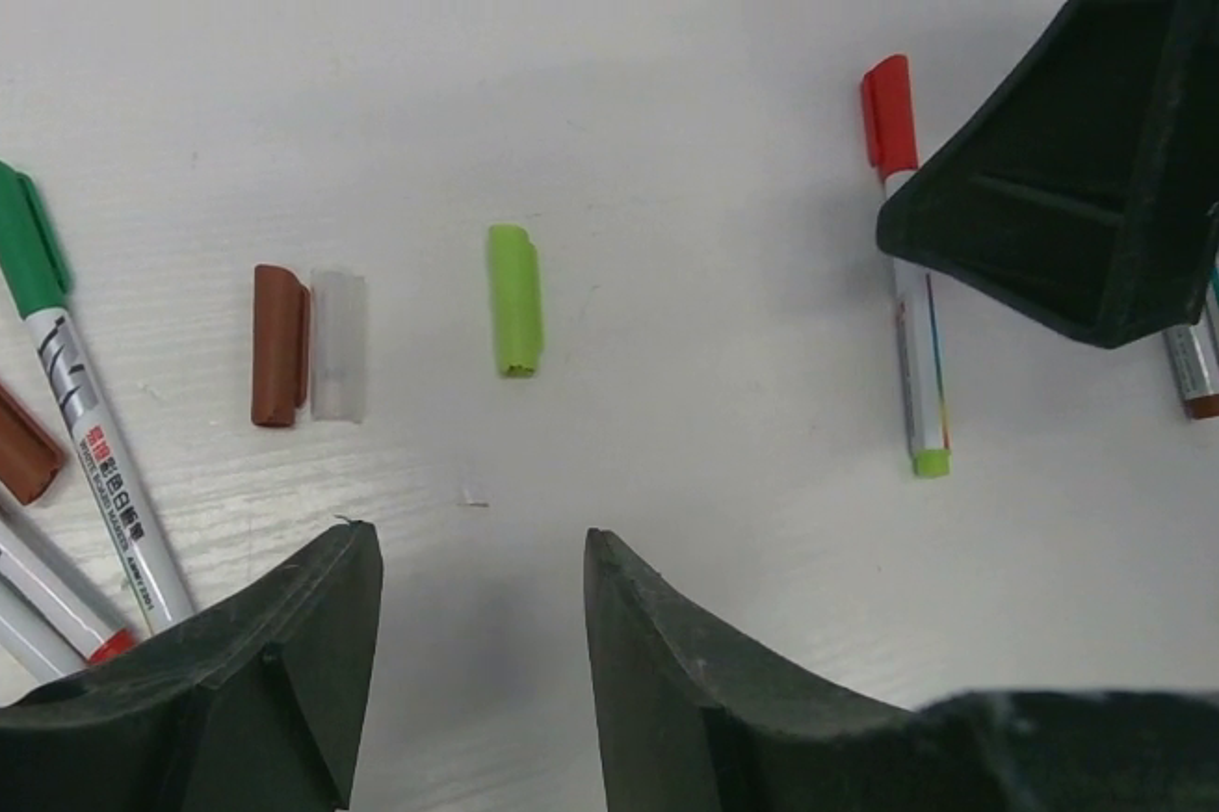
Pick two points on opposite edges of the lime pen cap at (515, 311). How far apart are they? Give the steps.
Real span ≈ 4.4 cm
Endpoints: (509, 223), (521, 378)
Apparent span = √((521 − 509)² + (378 − 223)²) = 155 px
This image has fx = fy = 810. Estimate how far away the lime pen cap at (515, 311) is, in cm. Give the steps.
Distance = focal length × real span ÷ apparent span = 810 × 4.4 ÷ 155 = 23.0 cm
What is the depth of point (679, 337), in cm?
24.2
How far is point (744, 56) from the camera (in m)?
0.264
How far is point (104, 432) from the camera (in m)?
0.195
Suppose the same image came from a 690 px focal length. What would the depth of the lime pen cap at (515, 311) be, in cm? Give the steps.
Distance = focal length × real span ÷ apparent span = 690 × 4.4 ÷ 155 = 19.6 cm
